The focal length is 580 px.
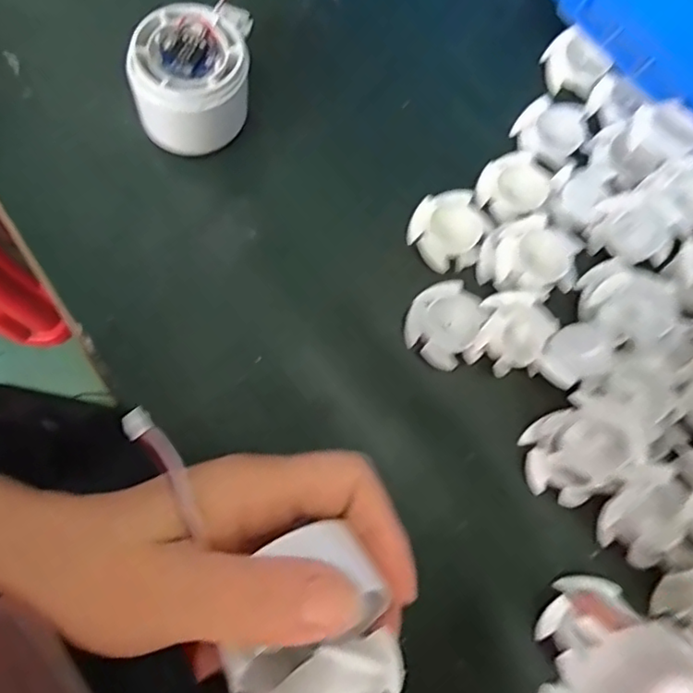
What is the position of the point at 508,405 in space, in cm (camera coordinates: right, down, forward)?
(8.0, 2.8, 30.8)

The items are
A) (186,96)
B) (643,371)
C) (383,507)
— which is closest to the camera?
(383,507)

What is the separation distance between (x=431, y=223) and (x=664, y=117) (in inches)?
5.31

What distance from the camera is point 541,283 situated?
30.1 cm

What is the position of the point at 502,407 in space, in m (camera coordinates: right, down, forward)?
(0.077, 0.029, 0.309)

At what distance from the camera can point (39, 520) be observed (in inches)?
8.07

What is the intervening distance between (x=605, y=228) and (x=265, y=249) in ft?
0.586

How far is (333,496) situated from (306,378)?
0.130 meters

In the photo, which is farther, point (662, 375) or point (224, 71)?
point (662, 375)

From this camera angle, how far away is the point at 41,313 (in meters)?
0.874

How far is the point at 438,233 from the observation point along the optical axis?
307 millimetres

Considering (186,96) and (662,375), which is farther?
(662,375)

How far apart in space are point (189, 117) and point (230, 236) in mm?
66

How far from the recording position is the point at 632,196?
0.309m

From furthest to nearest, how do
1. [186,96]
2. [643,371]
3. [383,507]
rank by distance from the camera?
[643,371] > [186,96] > [383,507]

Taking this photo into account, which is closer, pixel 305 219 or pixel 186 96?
pixel 186 96

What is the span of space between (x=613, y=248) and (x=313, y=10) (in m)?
0.216

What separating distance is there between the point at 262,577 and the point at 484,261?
20.4 centimetres

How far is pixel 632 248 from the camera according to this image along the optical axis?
0.318 metres

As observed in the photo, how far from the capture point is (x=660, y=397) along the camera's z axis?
0.298 meters

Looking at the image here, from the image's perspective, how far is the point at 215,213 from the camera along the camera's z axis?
29.9 cm

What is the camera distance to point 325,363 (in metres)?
0.320

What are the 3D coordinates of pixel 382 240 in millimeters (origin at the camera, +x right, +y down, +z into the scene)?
(18, -58, 312)
